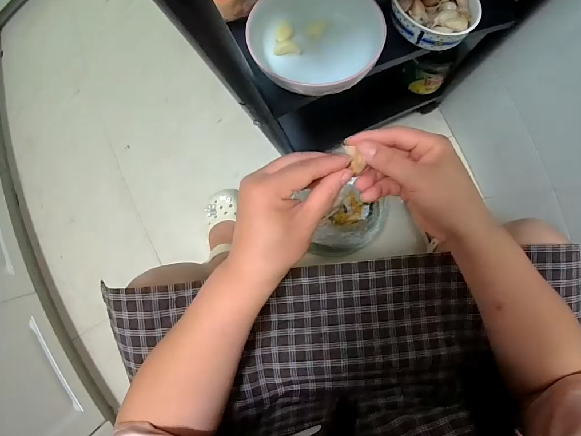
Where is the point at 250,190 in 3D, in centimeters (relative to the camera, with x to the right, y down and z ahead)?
(-3.1, -2.1, 27.1)

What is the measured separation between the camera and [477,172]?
0.752 m

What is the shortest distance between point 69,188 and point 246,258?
87.7 centimetres

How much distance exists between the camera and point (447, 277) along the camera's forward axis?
35.8 centimetres

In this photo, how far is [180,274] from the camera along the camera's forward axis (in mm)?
430

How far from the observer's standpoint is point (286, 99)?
343mm

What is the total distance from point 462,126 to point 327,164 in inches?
22.29

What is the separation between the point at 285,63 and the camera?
346mm

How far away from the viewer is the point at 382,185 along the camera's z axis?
12.31 inches

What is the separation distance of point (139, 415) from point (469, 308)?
370 mm

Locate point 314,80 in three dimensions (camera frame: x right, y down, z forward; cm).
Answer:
(2.3, -14.0, 33.8)

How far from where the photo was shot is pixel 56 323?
2.694 ft

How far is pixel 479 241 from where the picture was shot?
251mm

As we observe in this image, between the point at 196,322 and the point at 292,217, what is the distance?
124 mm

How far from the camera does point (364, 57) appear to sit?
13.45 inches

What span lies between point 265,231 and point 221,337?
0.330 feet

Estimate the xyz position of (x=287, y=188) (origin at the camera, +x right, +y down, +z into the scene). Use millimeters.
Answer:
(-2, -22, 270)
